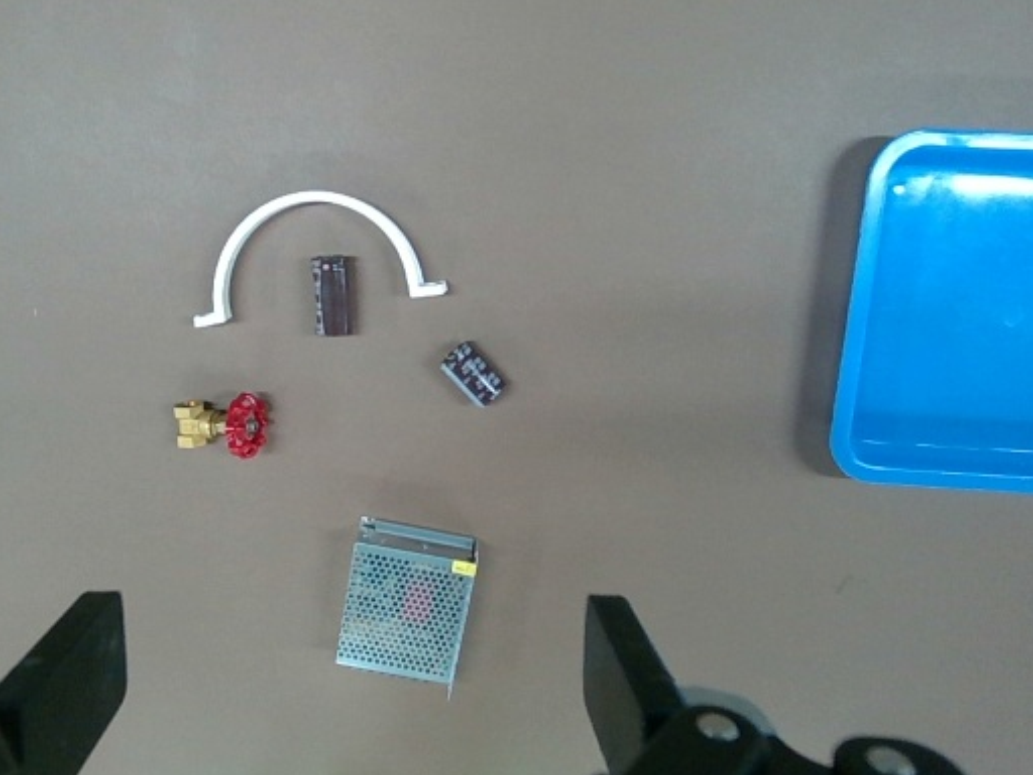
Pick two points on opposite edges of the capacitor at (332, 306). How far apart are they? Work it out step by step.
True size ≈ 6.2 cm
Opposite edges: (332, 255), (332, 336)
Size in pixels = 336 - 255 = 81 px
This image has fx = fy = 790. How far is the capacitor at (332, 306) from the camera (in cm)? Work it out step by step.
Depth = focal length × true size / size in pixels = 790 × 6.2 / 81 = 60.5 cm
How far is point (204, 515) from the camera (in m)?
0.669
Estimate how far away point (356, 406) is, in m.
0.644
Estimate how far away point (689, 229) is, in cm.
60.3
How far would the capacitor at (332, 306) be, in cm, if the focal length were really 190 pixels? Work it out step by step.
Depth = focal length × true size / size in pixels = 190 × 6.2 / 81 = 14.5 cm
